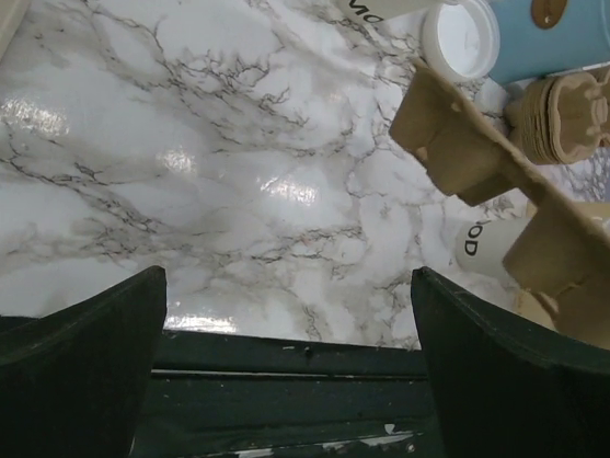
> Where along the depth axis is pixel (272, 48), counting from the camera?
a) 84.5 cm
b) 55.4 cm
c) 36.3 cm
c
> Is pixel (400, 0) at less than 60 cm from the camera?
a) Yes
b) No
a
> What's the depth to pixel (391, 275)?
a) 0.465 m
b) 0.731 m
a
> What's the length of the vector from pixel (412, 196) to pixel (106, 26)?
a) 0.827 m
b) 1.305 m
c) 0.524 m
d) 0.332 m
d
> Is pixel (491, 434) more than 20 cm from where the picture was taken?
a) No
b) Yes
a
